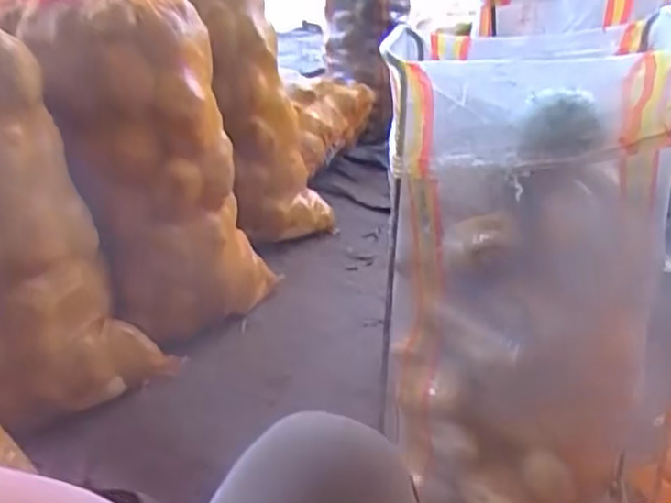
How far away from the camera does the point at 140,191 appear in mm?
1248

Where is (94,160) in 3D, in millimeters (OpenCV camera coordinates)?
(-417, -158, 1225)

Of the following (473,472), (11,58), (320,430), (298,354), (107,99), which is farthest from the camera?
(298,354)

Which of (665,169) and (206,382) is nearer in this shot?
(665,169)

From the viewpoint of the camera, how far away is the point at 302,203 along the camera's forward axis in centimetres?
183.4

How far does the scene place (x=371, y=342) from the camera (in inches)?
54.45

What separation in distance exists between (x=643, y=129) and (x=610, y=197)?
0.424 ft

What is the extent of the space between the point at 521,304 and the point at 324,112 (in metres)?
1.52

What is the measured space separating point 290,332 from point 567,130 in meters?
0.95

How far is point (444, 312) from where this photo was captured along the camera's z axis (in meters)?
0.71

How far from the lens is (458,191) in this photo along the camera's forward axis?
637mm

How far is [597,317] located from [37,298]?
2.642 feet

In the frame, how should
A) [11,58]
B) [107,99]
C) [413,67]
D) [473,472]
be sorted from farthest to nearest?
[107,99] → [11,58] → [473,472] → [413,67]

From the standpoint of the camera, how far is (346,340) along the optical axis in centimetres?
142.0

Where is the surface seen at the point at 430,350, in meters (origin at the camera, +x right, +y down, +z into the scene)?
(0.102, 0.106, 0.750)

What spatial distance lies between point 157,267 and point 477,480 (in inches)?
27.29

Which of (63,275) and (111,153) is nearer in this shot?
(63,275)

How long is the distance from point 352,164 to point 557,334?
179.5cm

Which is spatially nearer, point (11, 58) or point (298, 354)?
point (11, 58)

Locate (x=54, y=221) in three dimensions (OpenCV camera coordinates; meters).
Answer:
(-0.430, -0.047, 1.085)

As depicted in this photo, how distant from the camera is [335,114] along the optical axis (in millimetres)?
2139

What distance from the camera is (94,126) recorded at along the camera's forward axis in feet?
4.02

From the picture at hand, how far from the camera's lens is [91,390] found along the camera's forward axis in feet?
3.67
